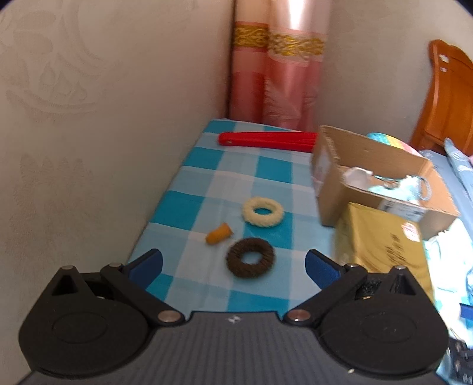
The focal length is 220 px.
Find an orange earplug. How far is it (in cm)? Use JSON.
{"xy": [218, 234], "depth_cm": 22.2}
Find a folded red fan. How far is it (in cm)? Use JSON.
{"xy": [265, 140], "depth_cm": 36.7}
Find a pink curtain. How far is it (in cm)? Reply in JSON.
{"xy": [277, 80], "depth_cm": 43.2}
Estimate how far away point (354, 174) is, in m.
0.202
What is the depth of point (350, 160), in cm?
31.8
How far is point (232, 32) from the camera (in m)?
0.437
